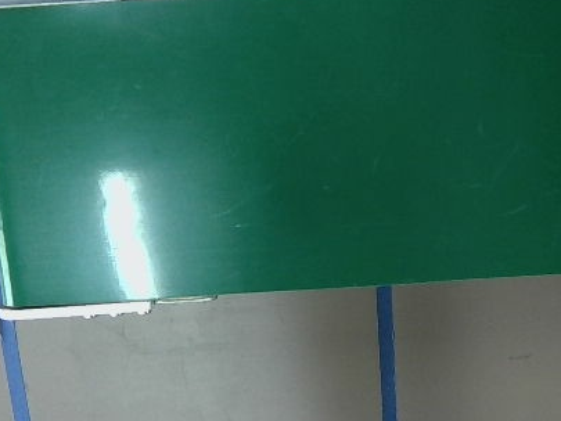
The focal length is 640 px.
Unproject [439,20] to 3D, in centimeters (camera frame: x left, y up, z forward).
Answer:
(-7.8, 9.3, 31.6)

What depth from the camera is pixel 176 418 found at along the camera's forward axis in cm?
41.7

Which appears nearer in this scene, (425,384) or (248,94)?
(248,94)

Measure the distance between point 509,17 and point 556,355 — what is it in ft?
0.734

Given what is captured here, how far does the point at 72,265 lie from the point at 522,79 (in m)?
0.246

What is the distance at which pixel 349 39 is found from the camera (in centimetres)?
31.7

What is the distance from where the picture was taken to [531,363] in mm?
415

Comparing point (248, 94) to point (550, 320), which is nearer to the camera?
point (248, 94)

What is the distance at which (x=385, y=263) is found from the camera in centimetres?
33.0

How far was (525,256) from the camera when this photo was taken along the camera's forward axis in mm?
331

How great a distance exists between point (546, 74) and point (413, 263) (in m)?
0.115

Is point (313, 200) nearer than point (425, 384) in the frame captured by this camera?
Yes

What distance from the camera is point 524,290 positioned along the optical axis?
0.408 m

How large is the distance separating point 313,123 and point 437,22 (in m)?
0.077

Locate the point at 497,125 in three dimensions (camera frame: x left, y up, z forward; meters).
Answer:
(-0.110, 0.043, 0.324)

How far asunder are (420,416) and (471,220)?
159 mm

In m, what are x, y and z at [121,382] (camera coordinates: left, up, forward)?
(0.103, -0.112, 0.413)

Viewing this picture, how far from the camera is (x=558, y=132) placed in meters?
0.325

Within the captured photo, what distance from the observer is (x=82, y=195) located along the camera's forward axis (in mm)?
325

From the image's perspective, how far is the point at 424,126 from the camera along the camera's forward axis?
323mm

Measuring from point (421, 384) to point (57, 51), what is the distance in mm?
296
